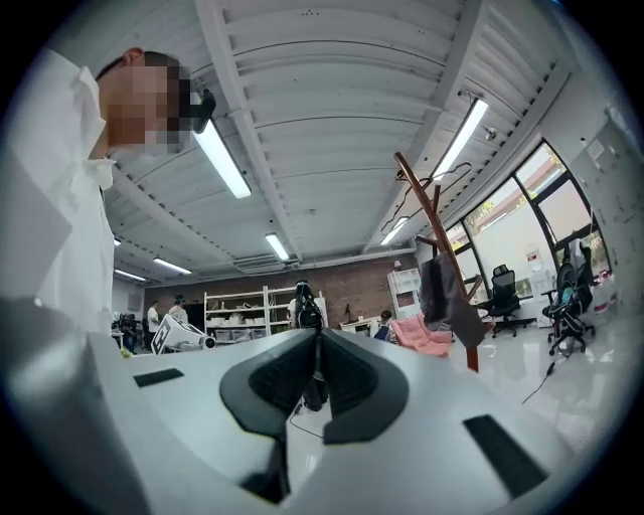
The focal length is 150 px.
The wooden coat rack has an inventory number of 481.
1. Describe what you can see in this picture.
A fisheye view shows a bright workshop or office with a white beamed ceiling, long ceiling lights and a brick wall at the back. A person in a white shirt with a blurred face stands close by on the left, and other people are in the background near some white shelves. On the right are a wooden coat rack, wheeled chairs and large windows, while dark gripper jaws are in the foreground.
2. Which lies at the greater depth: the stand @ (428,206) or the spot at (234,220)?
The spot at (234,220)
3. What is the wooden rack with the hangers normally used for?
It is normally used for hanging up coats and other clothes.
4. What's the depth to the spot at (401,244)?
4.75 m
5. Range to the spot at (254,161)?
1.41 m
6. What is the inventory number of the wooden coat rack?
The wooden coat rack's inventory number is 481.
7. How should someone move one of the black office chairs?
Hold the backrest and roll it slowly.
